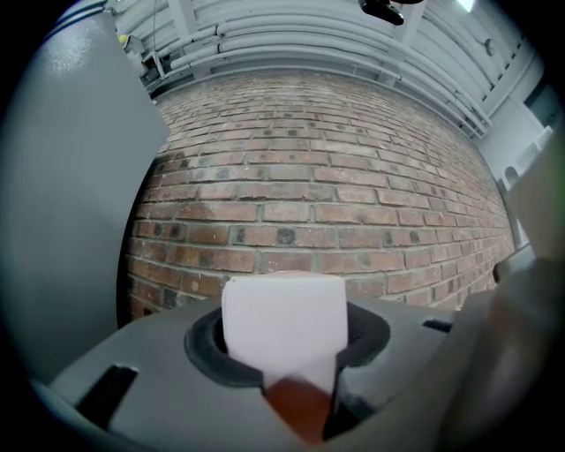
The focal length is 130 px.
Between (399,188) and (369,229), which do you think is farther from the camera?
(399,188)

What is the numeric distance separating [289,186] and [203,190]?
0.776ft

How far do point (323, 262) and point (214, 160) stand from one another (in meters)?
0.421

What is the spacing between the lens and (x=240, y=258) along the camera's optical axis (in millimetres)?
276

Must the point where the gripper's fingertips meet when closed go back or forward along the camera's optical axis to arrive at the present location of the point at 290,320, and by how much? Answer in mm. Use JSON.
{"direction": "back", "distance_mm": 39}

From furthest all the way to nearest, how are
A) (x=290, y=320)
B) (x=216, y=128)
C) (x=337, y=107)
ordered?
(x=337, y=107), (x=216, y=128), (x=290, y=320)

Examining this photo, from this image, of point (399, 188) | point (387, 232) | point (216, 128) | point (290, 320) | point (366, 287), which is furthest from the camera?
point (216, 128)

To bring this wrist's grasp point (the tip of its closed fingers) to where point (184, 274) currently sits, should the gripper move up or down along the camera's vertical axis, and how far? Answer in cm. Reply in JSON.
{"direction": "down", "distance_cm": 6.8}

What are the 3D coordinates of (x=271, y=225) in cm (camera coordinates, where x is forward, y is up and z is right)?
(29.9, -0.4, -3.0)

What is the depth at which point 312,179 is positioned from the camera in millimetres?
338

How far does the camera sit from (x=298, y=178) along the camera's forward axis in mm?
338

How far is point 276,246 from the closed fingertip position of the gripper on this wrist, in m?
0.176

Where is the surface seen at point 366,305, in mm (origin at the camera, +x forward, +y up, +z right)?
(67, -50, 50)

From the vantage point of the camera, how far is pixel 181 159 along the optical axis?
1.227 ft

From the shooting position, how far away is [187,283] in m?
0.255

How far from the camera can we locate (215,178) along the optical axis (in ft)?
1.121

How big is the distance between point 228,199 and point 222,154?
17.3 cm

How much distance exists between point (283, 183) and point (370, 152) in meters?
0.329

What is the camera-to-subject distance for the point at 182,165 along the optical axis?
365mm

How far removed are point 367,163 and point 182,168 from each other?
60.2cm

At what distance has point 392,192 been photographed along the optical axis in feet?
1.076

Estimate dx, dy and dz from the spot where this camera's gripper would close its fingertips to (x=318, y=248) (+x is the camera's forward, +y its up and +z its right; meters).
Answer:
(0.173, -0.001, 0.065)

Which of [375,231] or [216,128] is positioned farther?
[216,128]

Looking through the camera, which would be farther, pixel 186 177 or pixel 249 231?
pixel 186 177

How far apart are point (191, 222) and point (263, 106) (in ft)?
1.804

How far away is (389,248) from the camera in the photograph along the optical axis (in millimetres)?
279

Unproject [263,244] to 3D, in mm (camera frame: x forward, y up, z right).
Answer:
(285, -46, -46)
